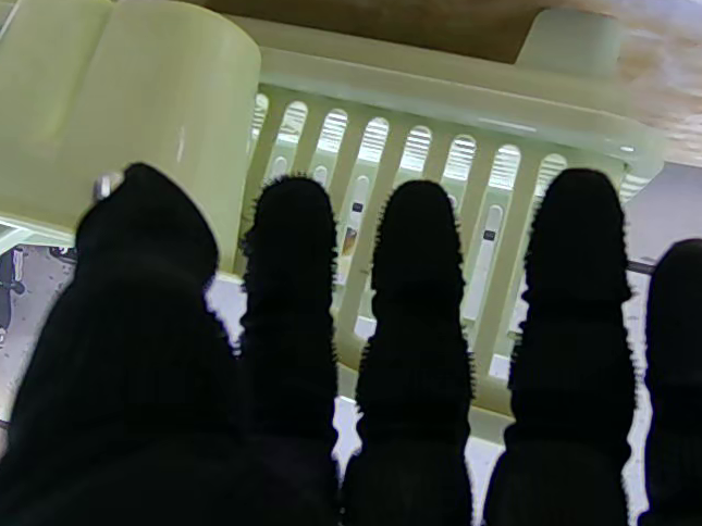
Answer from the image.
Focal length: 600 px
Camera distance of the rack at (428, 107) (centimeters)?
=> It's roughly 25.5 centimeters from the lens.
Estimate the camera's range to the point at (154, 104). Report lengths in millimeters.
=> Approximately 230 millimeters.
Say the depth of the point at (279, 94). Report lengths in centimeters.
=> That's 28.4 centimeters.
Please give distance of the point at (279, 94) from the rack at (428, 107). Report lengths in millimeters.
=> Approximately 73 millimeters.
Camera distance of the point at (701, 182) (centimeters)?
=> Its depth is about 45.5 centimeters.
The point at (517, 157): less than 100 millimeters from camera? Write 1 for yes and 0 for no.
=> 0
